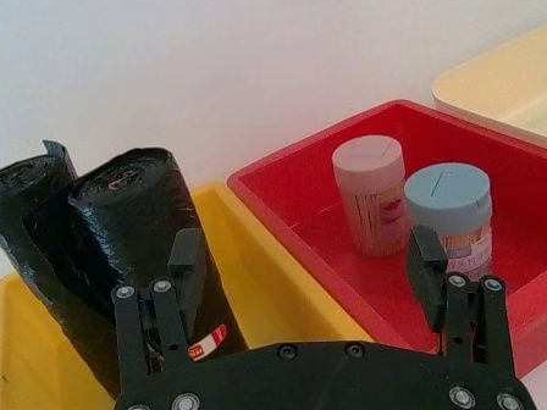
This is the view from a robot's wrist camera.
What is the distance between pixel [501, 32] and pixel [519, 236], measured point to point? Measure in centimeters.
32.2 centimeters
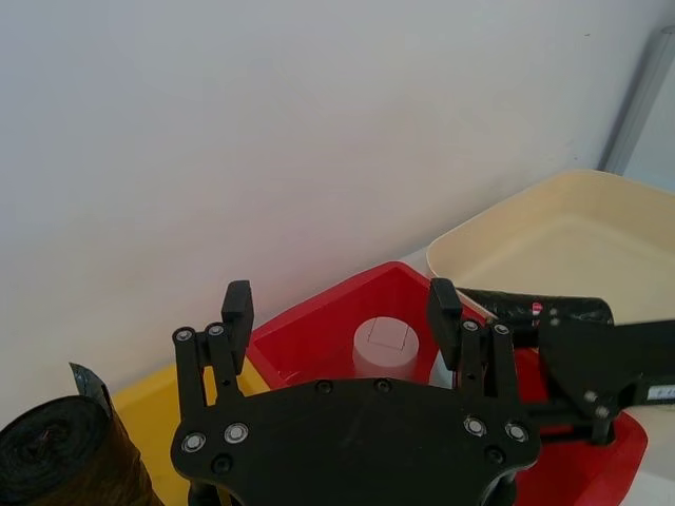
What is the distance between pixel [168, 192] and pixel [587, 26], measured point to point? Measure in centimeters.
59.5 centimeters
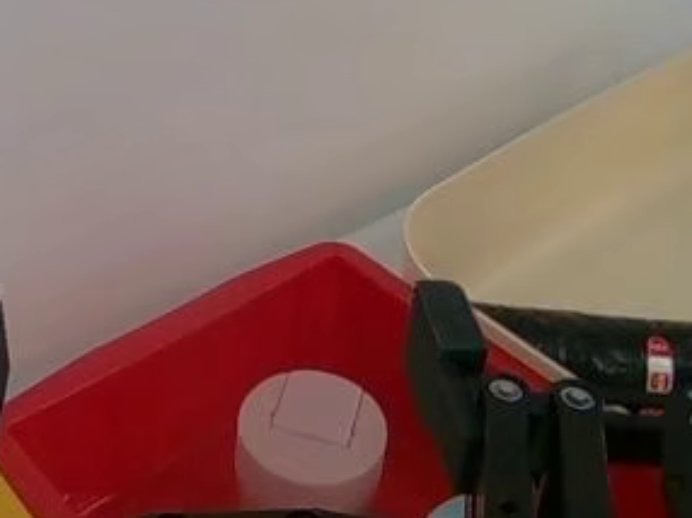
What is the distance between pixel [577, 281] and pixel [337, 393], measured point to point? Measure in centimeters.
23.6 centimeters
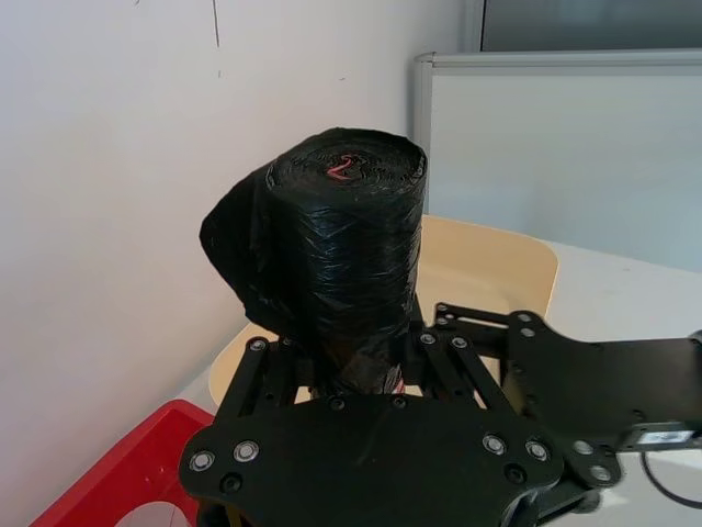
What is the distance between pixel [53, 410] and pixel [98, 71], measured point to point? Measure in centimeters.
27.4 centimeters
